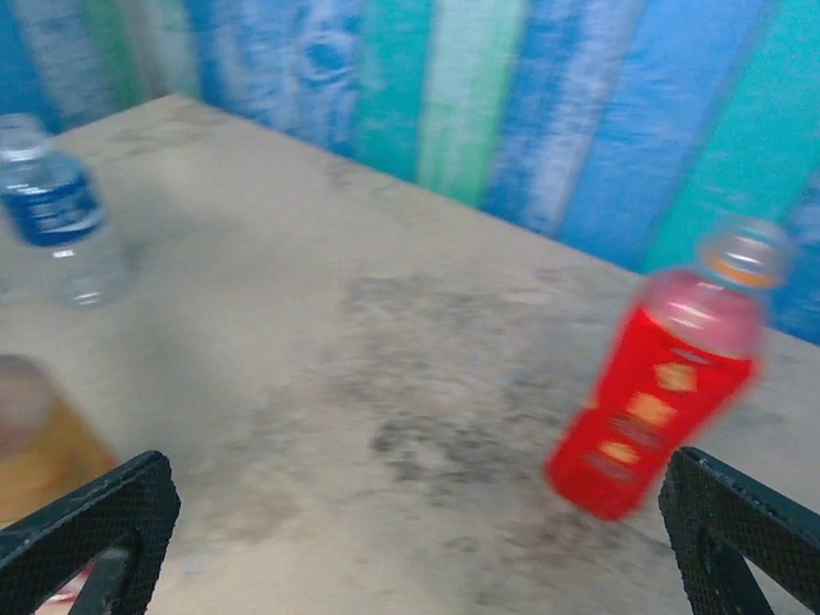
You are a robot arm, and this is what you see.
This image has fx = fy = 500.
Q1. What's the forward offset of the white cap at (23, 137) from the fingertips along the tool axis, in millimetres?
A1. 286 mm

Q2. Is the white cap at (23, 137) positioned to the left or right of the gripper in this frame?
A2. Left

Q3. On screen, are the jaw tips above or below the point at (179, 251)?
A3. Below

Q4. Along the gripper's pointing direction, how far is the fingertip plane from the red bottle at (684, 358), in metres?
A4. 0.125 m

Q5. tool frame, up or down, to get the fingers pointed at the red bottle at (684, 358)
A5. Down

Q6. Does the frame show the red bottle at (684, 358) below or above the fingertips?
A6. Above

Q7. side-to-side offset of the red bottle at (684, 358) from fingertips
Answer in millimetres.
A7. Right 124 mm

